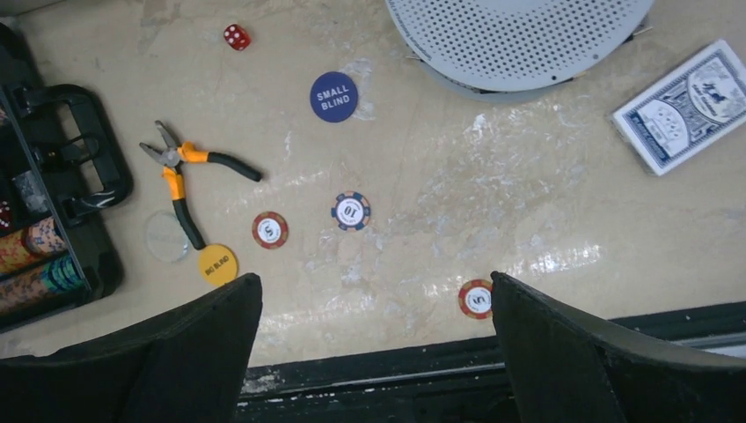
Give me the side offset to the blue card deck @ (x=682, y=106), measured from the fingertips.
245 millimetres right.
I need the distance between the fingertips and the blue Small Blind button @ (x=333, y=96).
265 millimetres.
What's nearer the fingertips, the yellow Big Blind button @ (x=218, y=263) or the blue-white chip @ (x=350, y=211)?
The blue-white chip.
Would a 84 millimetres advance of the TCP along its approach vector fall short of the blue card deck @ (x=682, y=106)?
Yes.
